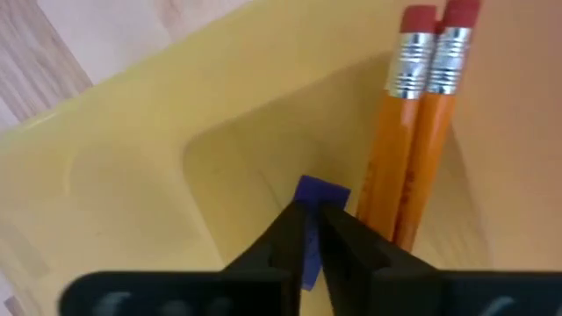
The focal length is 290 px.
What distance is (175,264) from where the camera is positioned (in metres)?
0.129

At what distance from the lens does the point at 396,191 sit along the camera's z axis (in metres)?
0.080

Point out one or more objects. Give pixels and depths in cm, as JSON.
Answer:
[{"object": "blue crayon", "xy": [320, 193], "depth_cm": 10.2}]

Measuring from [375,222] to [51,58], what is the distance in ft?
0.471

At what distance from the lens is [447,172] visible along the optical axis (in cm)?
9.6

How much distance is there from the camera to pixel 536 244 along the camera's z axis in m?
0.096

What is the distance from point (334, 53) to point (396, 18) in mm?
22

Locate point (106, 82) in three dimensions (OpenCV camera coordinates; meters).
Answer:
(-0.074, -0.032, 0.116)

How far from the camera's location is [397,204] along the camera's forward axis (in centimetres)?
8.0

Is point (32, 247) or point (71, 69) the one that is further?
point (32, 247)

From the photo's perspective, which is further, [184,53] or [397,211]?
[184,53]

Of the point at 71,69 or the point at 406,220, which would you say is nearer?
the point at 406,220

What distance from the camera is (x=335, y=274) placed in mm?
81

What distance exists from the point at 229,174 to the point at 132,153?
0.045 meters

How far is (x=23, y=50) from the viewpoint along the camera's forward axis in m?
0.121

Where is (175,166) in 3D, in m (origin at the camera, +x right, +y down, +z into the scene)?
(-0.046, 0.003, 0.118)

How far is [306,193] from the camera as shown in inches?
4.06

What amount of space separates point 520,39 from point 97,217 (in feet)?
0.581
